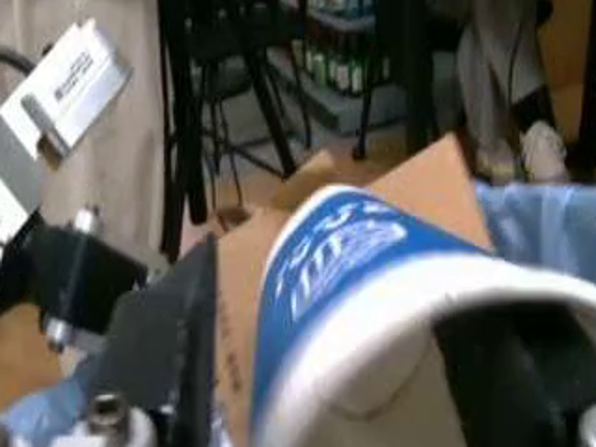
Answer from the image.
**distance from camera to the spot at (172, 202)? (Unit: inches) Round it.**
It's about 33 inches away.

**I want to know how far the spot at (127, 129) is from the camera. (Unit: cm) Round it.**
Depth: 75 centimetres.

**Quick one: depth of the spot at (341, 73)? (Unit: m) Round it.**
Around 2.73 metres.

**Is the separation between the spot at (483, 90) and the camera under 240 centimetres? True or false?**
True

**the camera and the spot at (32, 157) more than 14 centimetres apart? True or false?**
True

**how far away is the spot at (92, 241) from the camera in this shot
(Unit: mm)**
I'd estimate 265 millimetres.

